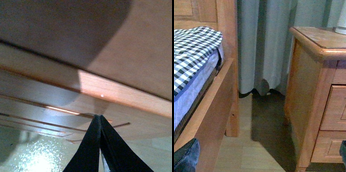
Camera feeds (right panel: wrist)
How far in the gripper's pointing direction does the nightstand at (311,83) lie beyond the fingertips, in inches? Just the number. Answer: 14.9
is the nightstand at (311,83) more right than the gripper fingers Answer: yep
